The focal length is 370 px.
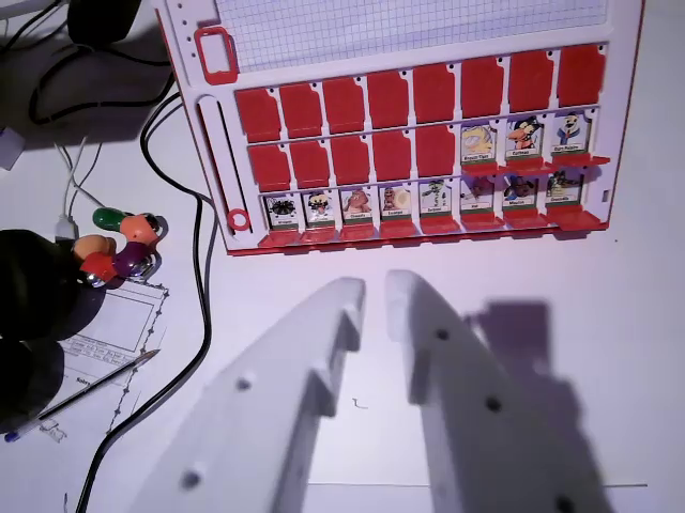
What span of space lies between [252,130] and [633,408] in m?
0.326

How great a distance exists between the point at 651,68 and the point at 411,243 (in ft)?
0.880

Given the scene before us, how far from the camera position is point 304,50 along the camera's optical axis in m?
0.250

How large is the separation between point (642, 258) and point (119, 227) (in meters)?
0.433

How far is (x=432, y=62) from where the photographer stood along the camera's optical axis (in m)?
0.247

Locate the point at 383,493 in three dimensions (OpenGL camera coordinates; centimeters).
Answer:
(2.7, -17.0, -25.1)

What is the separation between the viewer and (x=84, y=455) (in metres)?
0.287

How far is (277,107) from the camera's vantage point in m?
0.267

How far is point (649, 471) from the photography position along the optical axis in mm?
231

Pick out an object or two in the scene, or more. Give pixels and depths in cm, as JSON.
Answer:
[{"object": "pen", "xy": [115, 376], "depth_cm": 30.6}]

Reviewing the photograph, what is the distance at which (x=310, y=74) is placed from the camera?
0.839 feet

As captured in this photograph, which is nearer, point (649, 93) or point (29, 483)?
point (29, 483)

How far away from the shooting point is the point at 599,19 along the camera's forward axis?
0.229 m

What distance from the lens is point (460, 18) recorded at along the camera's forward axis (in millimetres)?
235

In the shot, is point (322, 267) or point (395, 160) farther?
point (322, 267)

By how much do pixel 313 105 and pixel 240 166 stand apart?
0.074 meters

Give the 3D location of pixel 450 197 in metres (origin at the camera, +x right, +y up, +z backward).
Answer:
(0.082, 0.035, -0.288)
